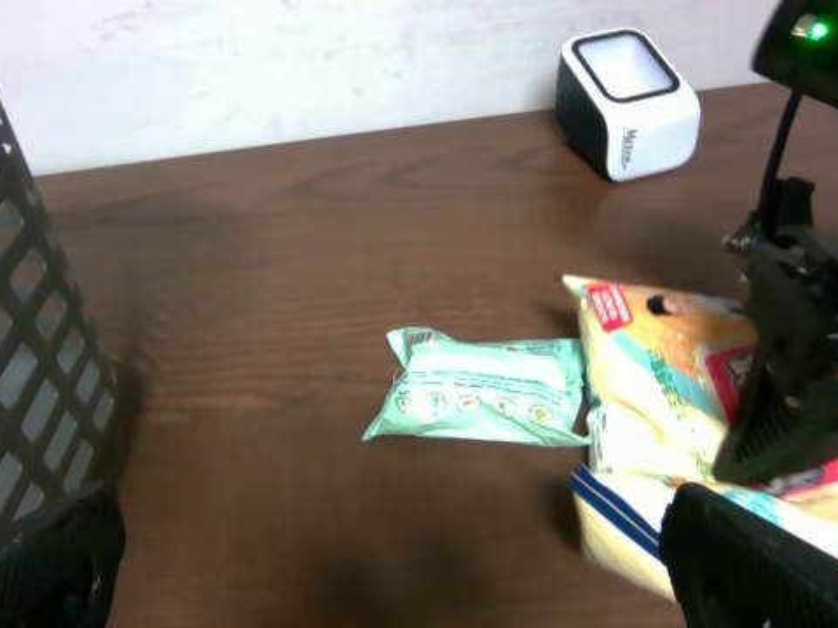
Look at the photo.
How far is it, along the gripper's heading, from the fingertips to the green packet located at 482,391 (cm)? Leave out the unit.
19.5
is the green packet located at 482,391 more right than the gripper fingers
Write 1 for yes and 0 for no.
1
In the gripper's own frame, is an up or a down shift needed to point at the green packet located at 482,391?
down
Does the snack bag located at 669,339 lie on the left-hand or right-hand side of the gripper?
right
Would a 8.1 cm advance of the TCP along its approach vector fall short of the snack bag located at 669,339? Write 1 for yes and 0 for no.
1
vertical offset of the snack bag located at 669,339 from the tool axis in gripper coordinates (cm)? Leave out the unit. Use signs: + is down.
6.6
